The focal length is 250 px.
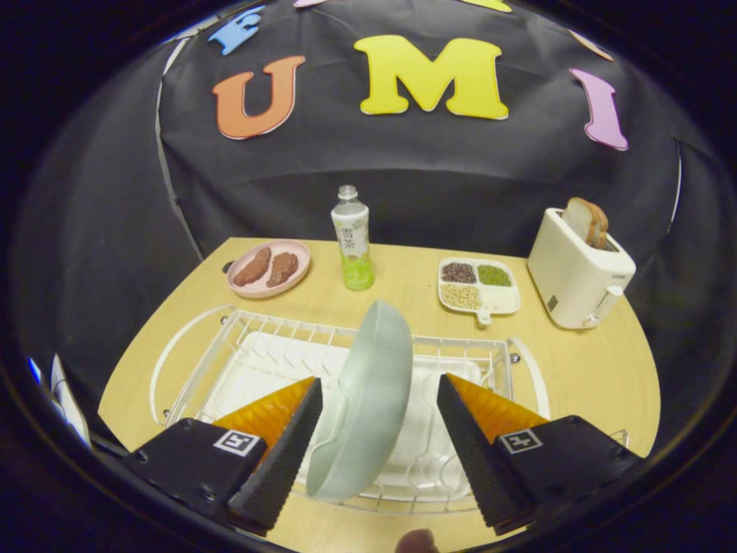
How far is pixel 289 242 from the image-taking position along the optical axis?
60.9 centimetres

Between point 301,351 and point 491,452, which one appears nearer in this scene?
point 491,452

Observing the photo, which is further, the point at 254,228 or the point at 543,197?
the point at 254,228

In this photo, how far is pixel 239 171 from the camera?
2.024 feet

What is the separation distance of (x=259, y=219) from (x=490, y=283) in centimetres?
69.7

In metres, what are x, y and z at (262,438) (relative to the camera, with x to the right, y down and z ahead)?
(-0.042, 0.070, 0.067)

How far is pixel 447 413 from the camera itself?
112mm

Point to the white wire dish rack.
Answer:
[246,338]

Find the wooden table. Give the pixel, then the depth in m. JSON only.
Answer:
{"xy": [576, 369], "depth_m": 0.268}

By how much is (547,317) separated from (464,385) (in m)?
0.383

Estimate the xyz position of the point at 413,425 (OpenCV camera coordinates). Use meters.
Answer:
(0.053, 0.214, 0.253)

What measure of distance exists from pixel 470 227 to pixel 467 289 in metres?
0.244

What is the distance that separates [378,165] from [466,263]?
1.105 ft

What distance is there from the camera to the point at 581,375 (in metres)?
0.254

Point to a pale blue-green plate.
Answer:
(364, 407)

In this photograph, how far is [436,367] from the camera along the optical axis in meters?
0.324

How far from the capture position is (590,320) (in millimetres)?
285

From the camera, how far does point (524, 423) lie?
0.229ft

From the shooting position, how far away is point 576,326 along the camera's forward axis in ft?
1.025

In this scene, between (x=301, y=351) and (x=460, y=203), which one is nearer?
(x=301, y=351)
